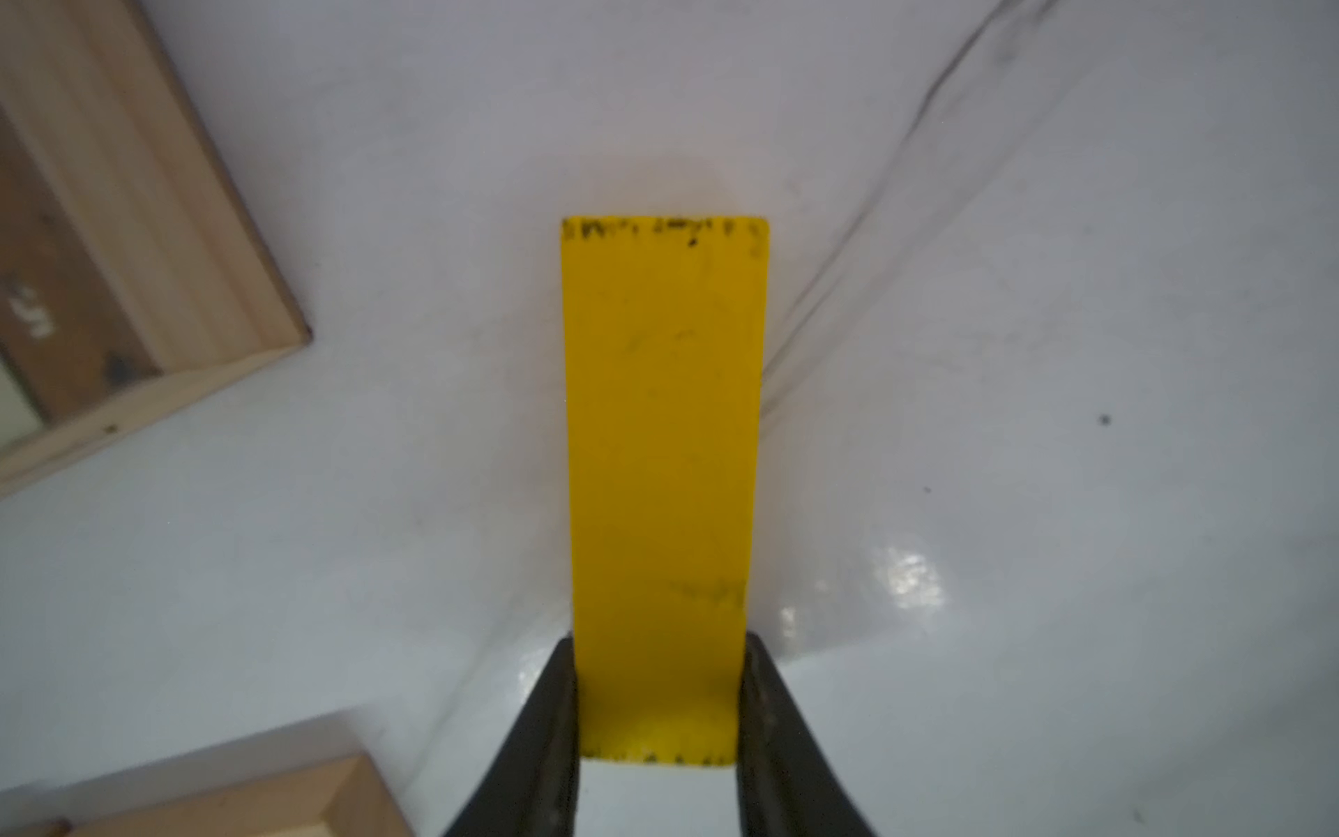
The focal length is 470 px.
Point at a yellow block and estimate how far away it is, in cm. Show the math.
Pixel: (681, 608)
Edge pixels: (570, 491), (753, 491)
Size in pixels = 753 − 570 = 183 px
True size ≈ 2.8 cm
Distance from the camera = focal length × true size ÷ size in pixels = 470 × 2.8 ÷ 183 = 7.2 cm
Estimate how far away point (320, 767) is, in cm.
10.6
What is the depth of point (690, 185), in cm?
7.7
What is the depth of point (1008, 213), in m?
0.07
